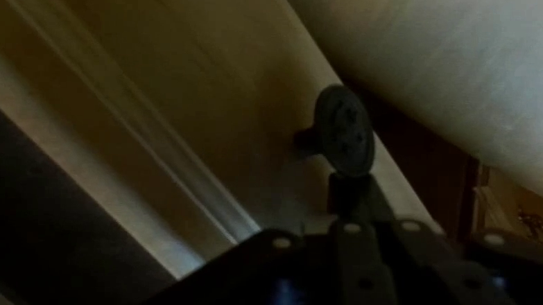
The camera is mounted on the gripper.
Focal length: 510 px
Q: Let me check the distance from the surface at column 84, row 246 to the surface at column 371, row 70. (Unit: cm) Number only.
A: 26.5
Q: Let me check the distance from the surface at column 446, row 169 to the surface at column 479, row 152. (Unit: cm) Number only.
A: 27.9
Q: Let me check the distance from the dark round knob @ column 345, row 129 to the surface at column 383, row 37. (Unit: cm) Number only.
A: 25.6
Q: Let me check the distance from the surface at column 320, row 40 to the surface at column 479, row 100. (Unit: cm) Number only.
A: 13.7
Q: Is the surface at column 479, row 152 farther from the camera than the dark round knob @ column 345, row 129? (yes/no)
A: Yes.
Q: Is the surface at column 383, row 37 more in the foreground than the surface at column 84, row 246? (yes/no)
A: No.
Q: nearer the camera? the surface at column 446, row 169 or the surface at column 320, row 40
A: surface at column 320, row 40
